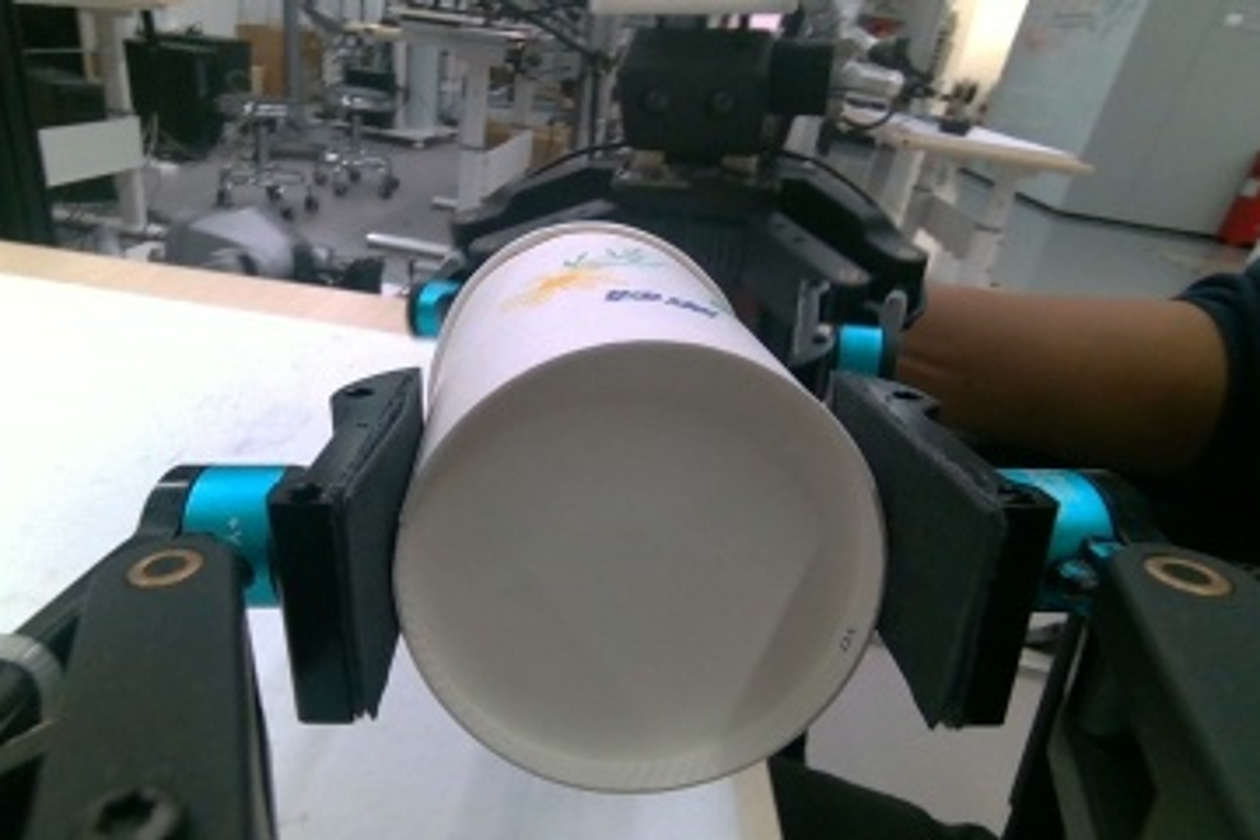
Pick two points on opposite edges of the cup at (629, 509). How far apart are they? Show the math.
True size ≈ 5.0 cm
Endpoints: (433, 689), (784, 367)
Size in pixels = √((784 - 433)² + (689 - 367)²) = 476 px
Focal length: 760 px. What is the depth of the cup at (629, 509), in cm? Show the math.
Depth = focal length × true size / size in pixels = 760 × 5.0 / 476 = 8.0 cm
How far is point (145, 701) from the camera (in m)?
0.051
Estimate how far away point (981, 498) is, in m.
0.071
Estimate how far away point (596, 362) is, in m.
0.076
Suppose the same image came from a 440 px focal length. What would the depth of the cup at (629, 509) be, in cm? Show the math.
Depth = focal length × true size / size in pixels = 440 × 5.0 / 476 = 4.6 cm
